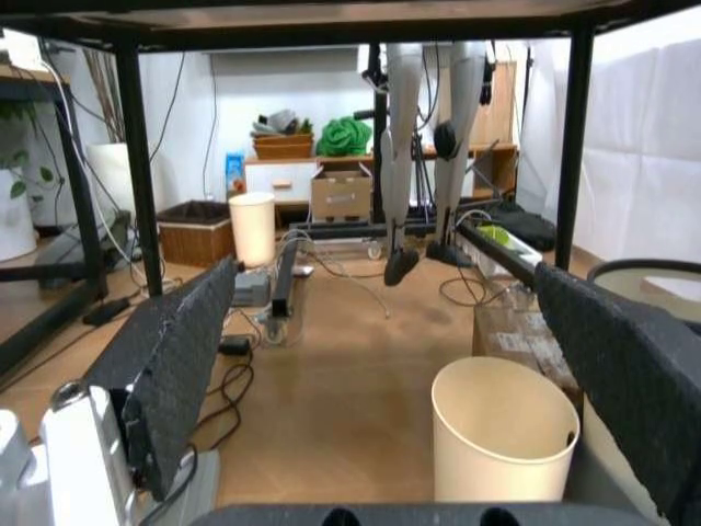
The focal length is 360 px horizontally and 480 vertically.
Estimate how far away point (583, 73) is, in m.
0.869
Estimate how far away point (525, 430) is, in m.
0.670
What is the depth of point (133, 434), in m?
0.070
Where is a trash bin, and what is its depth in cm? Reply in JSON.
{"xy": [505, 422], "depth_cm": 69.6}
